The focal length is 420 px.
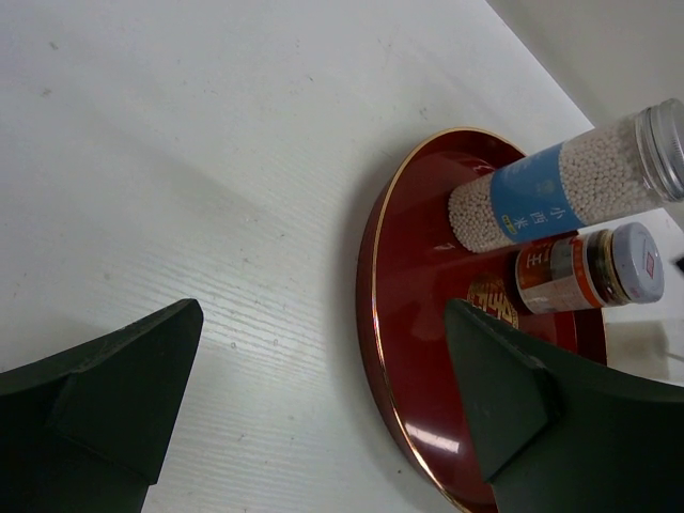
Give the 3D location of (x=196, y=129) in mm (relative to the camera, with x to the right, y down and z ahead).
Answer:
(-74, -71, 223)

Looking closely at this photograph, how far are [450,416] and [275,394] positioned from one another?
0.136 m

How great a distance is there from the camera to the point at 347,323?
0.840ft

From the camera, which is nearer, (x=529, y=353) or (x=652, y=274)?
(x=529, y=353)

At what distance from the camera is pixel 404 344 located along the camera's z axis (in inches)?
10.84

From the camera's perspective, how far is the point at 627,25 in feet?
1.535

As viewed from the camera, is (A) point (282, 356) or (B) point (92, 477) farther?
(A) point (282, 356)

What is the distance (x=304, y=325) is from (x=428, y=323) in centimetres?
10.0

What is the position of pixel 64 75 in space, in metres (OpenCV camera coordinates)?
(-0.124, -0.086, 0.190)

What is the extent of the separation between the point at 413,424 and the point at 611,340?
310 mm

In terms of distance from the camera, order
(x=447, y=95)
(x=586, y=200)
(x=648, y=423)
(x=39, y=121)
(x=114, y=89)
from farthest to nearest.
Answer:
(x=447, y=95) > (x=586, y=200) > (x=114, y=89) > (x=39, y=121) > (x=648, y=423)

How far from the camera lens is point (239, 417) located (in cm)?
20.6

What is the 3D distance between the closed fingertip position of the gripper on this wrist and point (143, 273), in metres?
0.095

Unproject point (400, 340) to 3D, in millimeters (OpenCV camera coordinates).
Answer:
(44, 51, 274)

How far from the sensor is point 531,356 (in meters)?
0.089

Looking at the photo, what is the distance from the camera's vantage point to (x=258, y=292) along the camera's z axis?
0.225 metres

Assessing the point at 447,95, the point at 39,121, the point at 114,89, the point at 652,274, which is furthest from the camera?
the point at 447,95

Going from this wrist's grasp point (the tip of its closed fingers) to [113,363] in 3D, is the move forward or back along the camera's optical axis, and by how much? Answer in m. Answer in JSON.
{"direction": "back", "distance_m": 0.054}

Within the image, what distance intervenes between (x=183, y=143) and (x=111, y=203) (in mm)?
50

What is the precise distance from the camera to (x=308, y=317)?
0.789ft

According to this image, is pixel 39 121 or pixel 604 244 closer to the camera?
pixel 39 121

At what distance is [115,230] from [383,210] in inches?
5.77

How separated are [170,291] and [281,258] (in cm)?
6.4

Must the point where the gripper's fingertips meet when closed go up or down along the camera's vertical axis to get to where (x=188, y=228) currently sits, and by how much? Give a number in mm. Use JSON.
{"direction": "up", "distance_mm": 34}

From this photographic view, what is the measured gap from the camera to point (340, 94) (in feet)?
0.959

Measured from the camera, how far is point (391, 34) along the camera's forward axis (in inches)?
13.45

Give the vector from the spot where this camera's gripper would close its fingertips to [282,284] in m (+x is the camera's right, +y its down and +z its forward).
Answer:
(-0.024, -0.004, 0.086)
